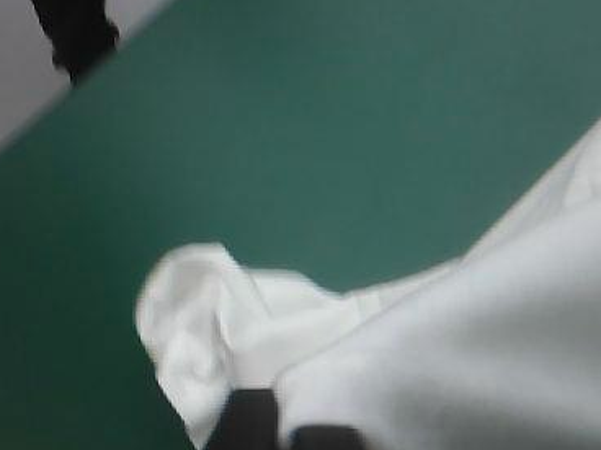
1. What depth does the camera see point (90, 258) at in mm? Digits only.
577
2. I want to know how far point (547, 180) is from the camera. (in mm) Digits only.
479
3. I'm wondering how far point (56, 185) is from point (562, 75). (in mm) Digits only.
371
